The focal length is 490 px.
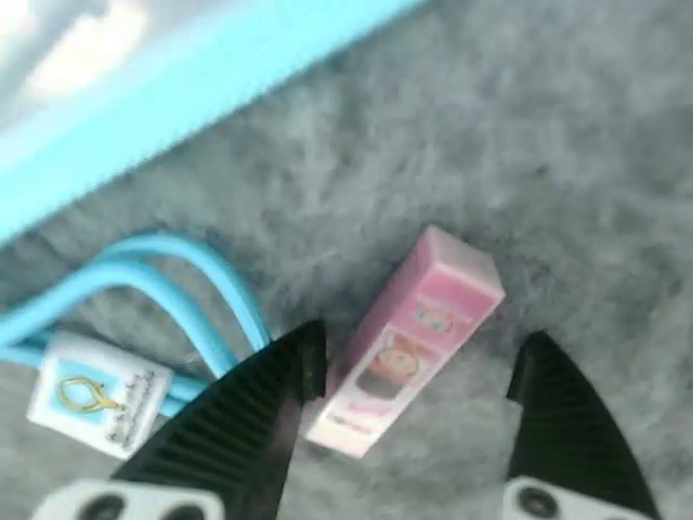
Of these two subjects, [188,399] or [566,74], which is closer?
[566,74]

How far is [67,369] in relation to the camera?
0.12 m

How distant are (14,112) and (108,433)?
0.266 ft

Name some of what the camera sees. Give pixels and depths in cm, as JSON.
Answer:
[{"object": "blue strap", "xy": [167, 293], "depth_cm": 11.2}, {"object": "pink block", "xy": [417, 326], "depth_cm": 10.2}]

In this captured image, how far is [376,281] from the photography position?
0.12 m

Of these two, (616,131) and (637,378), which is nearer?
(616,131)

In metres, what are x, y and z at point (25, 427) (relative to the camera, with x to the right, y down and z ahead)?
(-0.106, 0.053, 0.157)

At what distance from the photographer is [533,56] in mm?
87

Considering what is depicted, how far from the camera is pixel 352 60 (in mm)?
91

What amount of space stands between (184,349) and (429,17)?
0.327ft

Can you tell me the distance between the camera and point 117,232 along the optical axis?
11.5cm

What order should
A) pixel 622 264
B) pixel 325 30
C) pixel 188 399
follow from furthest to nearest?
1. pixel 188 399
2. pixel 622 264
3. pixel 325 30

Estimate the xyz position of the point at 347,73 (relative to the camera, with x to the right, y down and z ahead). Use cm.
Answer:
(-0.2, -3.5, 9.2)

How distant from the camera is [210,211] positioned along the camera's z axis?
11.0cm

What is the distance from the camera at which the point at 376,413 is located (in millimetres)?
119

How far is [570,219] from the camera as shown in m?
0.10

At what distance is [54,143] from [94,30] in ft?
0.08

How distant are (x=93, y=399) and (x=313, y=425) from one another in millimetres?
57
